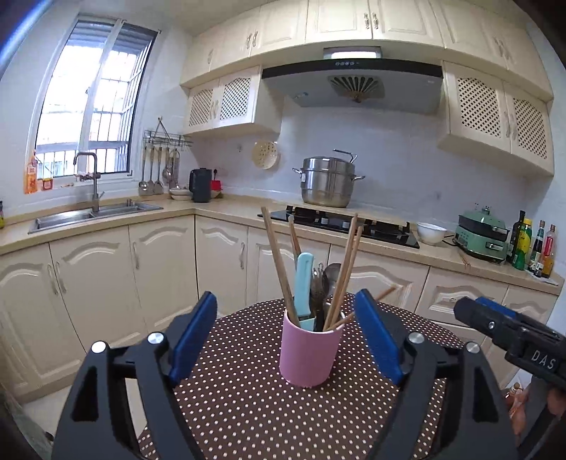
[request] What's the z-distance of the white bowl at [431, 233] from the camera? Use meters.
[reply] about 0.773 m
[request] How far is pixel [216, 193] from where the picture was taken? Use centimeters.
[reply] about 165.9 cm
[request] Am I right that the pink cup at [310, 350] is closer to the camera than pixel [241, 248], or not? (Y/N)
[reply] Y
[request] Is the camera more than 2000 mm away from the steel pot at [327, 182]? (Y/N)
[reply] N
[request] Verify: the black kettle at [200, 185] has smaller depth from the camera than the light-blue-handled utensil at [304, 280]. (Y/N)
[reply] N
